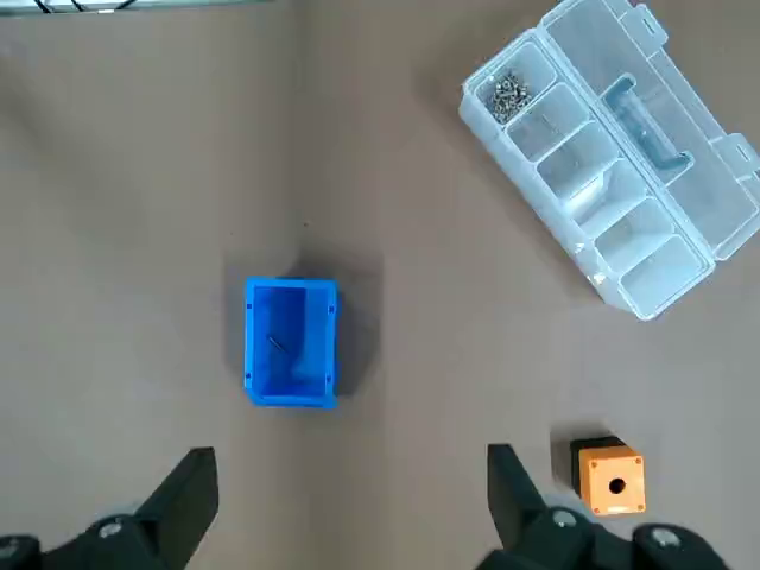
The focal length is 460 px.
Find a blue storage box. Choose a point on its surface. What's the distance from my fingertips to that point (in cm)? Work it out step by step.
Where the fingertips would meet: at (356, 448), depth ≈ 15.6 cm
Blue storage box: at (291, 314), depth ≈ 64.5 cm
Forward = object depth − fingertip depth = 64.5 − 15.6 = 48.9 cm
Right of the fingertips ≈ -11.7 cm
Down from the fingertips ≈ -1.7 cm
Total distance = √(forward² + right² + down²) = √(48.9² + (-11.7)² + (-1.7)²) = 50.3 cm
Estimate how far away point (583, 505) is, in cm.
66.1
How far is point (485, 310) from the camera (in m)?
0.64
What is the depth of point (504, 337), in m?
0.64
